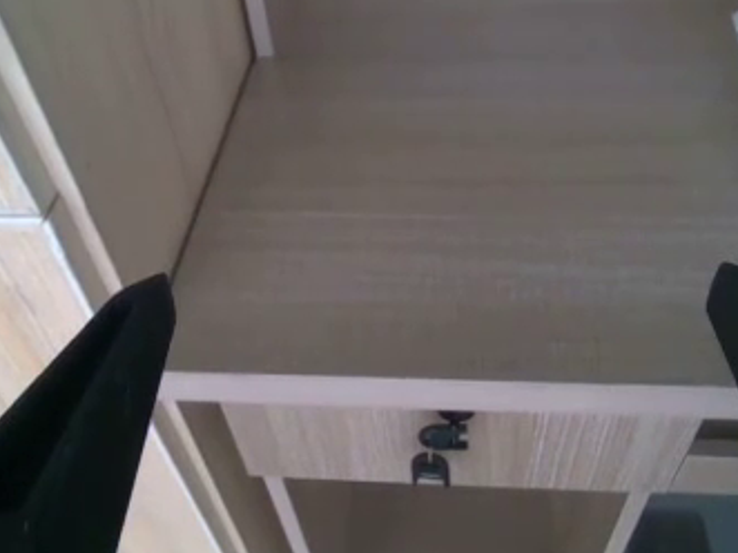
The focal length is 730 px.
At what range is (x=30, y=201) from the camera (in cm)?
31.8

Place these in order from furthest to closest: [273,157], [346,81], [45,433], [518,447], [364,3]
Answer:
[364,3] > [346,81] > [273,157] > [518,447] > [45,433]

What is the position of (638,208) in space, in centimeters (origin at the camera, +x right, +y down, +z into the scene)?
(17.3, -4.3, 47.0)

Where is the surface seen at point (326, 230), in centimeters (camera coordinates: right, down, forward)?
(-2.7, -2.8, 47.0)

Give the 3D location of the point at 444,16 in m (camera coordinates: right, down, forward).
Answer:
(0.065, -0.221, 0.640)

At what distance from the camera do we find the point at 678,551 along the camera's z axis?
3.308ft

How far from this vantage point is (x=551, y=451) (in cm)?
45.4

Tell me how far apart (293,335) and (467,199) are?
153mm

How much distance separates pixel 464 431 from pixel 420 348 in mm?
60

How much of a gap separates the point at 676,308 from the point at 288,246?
23.3 centimetres

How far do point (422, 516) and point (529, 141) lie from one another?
57.0cm

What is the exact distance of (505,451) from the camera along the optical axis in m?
0.456

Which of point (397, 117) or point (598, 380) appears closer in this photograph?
point (598, 380)

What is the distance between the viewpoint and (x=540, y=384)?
0.382 meters

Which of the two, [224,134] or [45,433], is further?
[224,134]

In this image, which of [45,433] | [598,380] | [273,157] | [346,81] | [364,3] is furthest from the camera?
[364,3]

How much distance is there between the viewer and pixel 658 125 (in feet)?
1.725

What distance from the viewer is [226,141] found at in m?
0.539

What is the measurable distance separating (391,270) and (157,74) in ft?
0.578

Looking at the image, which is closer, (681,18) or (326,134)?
(326,134)

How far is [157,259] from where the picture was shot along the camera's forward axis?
428 mm

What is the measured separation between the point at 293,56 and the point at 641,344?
37.0 cm

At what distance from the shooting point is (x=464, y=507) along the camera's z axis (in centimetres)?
92.7
